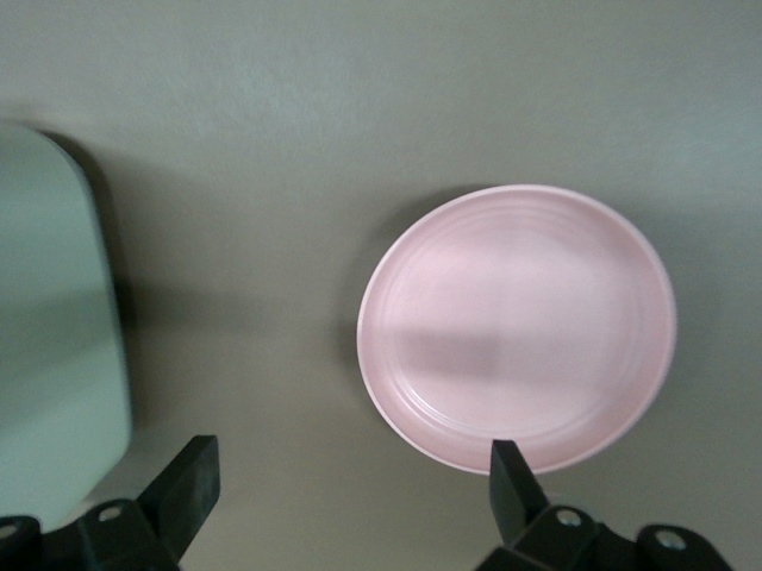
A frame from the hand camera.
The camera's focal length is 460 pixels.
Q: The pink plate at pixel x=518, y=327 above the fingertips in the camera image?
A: Yes.
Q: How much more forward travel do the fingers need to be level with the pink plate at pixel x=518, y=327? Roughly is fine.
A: 15 cm.
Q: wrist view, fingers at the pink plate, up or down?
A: Up.
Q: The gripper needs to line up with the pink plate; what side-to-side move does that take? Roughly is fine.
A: 10 cm right.
